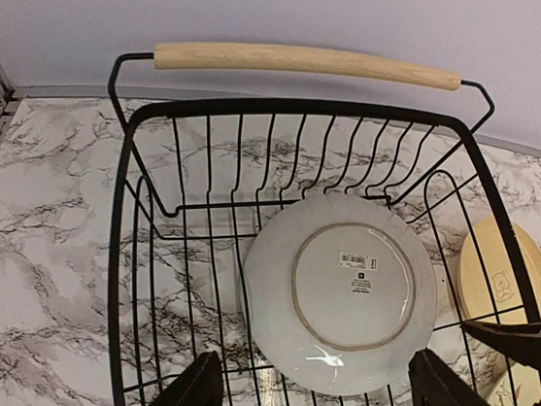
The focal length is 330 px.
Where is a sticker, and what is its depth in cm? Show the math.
Location: (350, 260)
Edge pixels: (340, 259), (377, 264)
Size in pixels = √((377 - 340)² + (264 - 259)²) = 37 px
Actual size ≈ 3.8 cm
Depth = focal length · actual size / size in pixels = 330 · 3.8 / 37 = 33.9 cm
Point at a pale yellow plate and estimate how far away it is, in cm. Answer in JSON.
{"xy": [475, 296], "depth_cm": 38.7}
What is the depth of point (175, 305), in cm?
29.9
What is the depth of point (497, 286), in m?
0.407
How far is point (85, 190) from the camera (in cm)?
32.1
